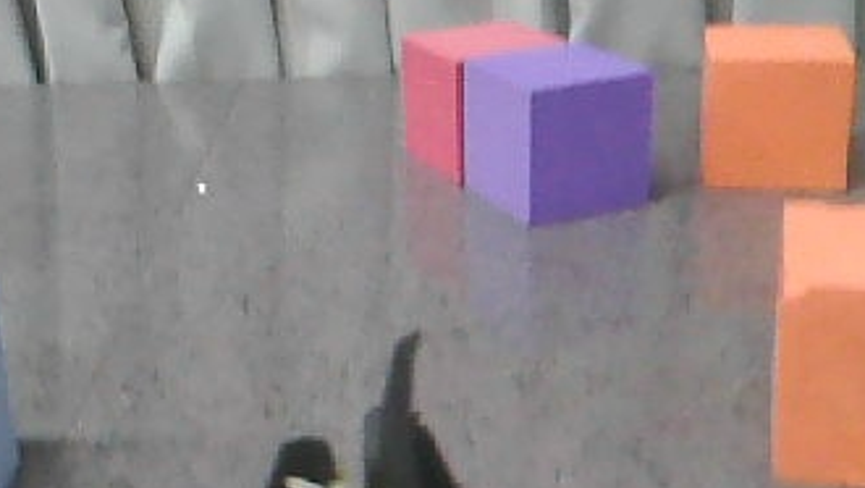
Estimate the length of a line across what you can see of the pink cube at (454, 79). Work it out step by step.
Physical size ≈ 7.5 cm
Edges: (406, 149), (495, 22)
Size in pixels = √((495 − 406)² + (149 − 22)²) = 155 px
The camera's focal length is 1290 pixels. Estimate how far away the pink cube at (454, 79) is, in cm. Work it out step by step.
Distance = focal length × physical size ÷ size in pixels = 1290 × 7.5 ÷ 155 = 62.4 cm
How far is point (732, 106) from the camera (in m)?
0.561
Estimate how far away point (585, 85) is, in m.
0.529
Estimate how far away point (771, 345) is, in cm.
43.5
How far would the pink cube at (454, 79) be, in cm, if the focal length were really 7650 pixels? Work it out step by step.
Distance = focal length × physical size ÷ size in pixels = 7650 × 7.5 ÷ 155 = 370.2 cm
